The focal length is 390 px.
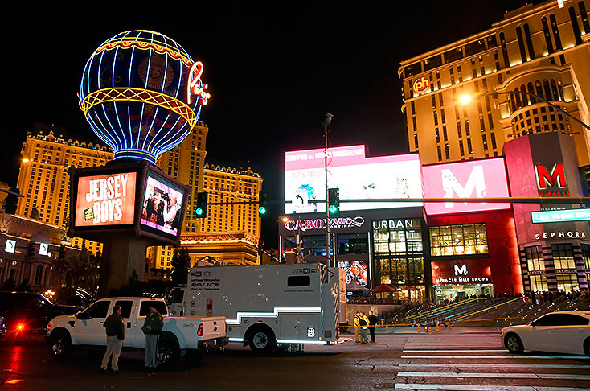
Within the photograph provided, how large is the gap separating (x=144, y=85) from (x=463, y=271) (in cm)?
4825

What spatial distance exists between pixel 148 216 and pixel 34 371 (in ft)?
74.7

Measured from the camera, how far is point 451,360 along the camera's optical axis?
38.8 ft

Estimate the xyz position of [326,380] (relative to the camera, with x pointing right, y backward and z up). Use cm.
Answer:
(74, -907, -429)

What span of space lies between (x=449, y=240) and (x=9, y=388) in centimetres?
5797

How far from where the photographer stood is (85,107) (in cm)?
3253

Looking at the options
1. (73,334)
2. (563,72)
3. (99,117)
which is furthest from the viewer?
(563,72)

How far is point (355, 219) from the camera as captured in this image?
199 ft

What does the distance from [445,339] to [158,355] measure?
14.5 m

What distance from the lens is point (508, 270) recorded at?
53.7 m

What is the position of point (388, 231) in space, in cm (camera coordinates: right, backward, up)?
(1435, -6003, -548)

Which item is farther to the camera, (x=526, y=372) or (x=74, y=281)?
(x=74, y=281)

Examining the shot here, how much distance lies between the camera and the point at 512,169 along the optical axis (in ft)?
176

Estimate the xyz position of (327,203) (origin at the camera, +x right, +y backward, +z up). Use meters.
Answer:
(1.66, -19.95, -0.43)

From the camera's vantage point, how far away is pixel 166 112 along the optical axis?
3262 centimetres

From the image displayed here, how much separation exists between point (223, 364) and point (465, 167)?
5540 cm

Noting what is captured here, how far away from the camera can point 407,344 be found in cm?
1738

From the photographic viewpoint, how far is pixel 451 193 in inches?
2320

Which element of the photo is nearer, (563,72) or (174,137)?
(174,137)

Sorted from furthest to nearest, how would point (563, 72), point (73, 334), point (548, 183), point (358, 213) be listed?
point (563, 72), point (358, 213), point (548, 183), point (73, 334)

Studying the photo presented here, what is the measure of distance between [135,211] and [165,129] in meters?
7.66

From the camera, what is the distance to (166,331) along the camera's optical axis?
38.1 feet

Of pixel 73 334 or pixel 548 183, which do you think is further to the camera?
pixel 548 183
